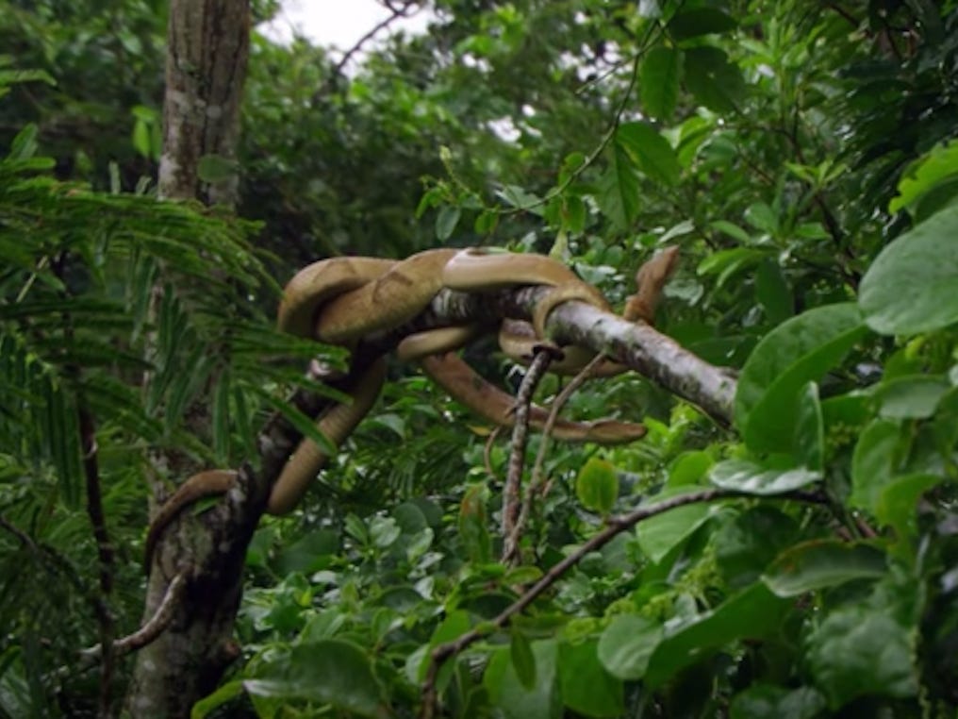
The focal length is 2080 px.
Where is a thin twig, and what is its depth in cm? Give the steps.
Pixel: (520, 453)
Edge pixels: (503, 561), (536, 349)
Span in the image = √((536 - 503)² + (561 - 349)²) = 215 px
True span ≈ 17.7 cm
Depth = focal length · true span / span in the image = 2080 · 17.7 / 215 = 171.2 cm
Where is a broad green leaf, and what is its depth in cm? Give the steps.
Pixel: (790, 372)
Edge pixels: (744, 437), (844, 303)
Span in the image = √((844 - 744)² + (437 - 303)²) = 167 px
True span ≈ 11.2 cm
Depth = focal length · true span / span in the image = 2080 · 11.2 / 167 = 139.5 cm
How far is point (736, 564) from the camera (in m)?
1.372
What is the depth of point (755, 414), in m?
1.386
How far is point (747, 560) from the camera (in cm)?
137.2
